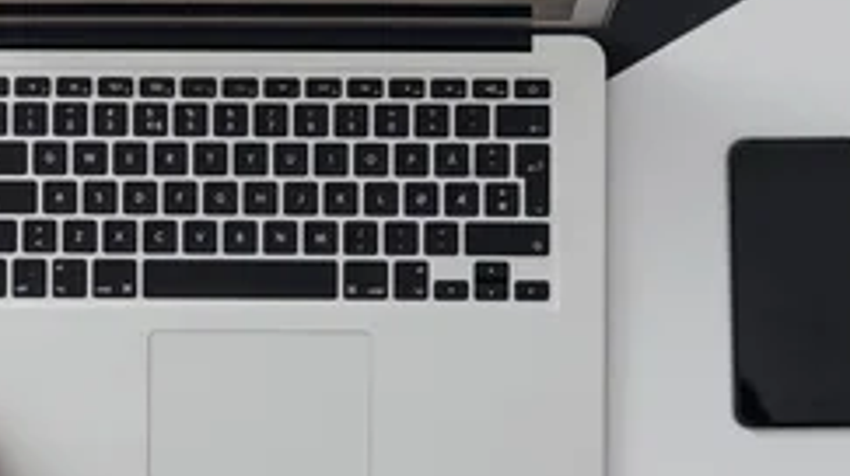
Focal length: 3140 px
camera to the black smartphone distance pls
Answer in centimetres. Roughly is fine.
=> 150 centimetres.
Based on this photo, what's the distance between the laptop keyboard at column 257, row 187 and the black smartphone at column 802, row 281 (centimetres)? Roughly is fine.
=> 27 centimetres.
